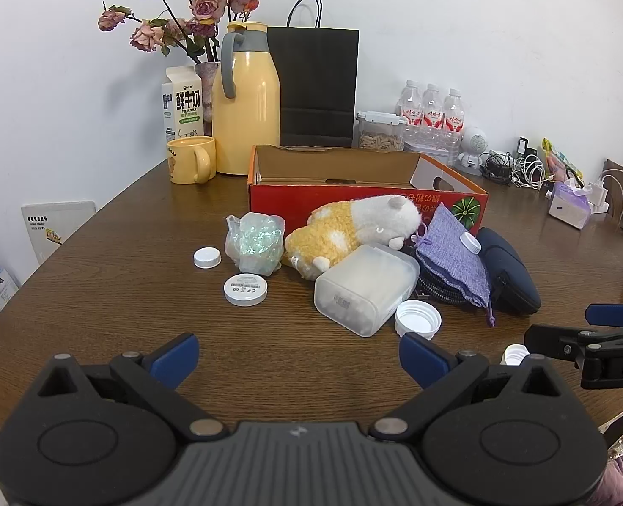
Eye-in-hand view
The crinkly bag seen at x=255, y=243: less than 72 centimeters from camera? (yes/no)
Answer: Yes
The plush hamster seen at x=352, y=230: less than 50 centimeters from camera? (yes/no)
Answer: Yes
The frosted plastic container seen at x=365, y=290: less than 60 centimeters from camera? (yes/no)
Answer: Yes
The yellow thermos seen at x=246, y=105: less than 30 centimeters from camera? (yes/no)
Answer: No
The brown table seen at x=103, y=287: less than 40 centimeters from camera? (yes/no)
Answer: Yes
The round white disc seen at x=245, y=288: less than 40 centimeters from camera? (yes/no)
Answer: Yes
